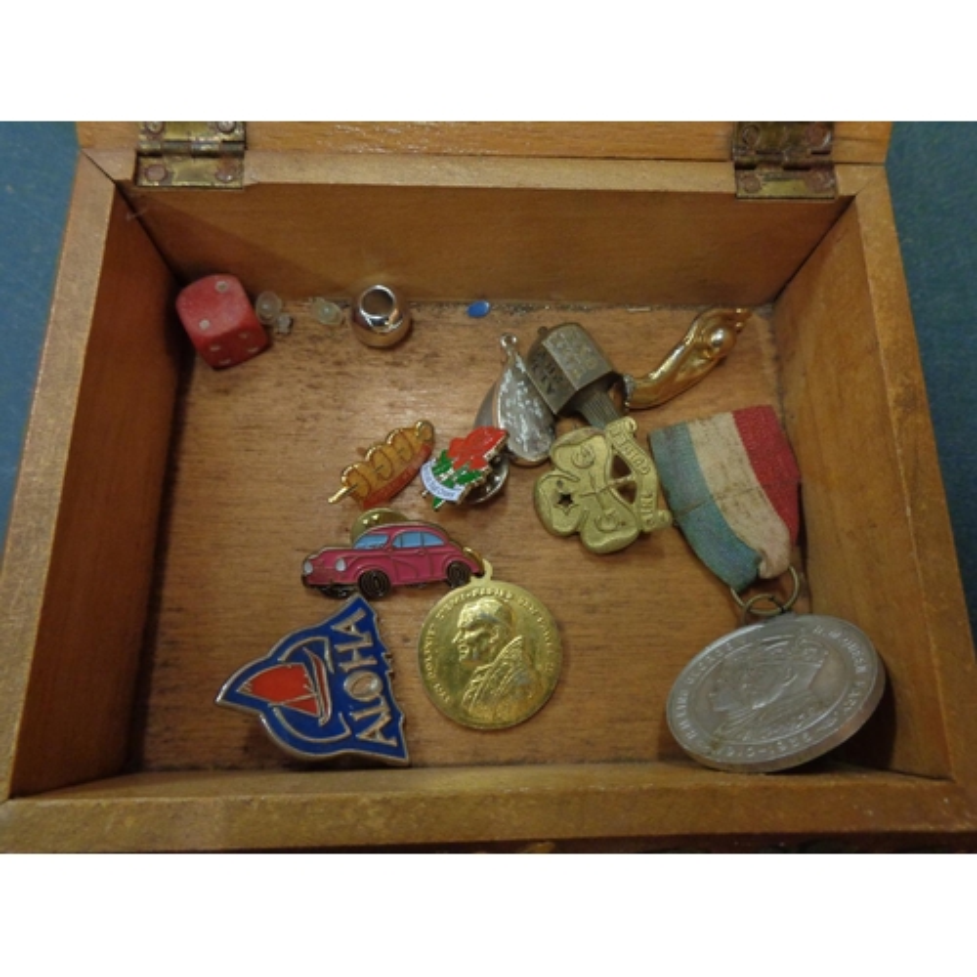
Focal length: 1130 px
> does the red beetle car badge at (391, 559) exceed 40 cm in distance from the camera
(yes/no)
no
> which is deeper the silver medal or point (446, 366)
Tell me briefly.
Between the silver medal and point (446, 366), the one lying at greater depth is point (446, 366).
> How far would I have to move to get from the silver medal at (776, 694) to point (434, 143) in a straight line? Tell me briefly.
The distance separating the silver medal at (776, 694) and point (434, 143) is roughly 9.8 cm.
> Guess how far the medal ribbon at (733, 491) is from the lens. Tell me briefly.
The camera sees the medal ribbon at (733, 491) at a depth of 18.9 cm.
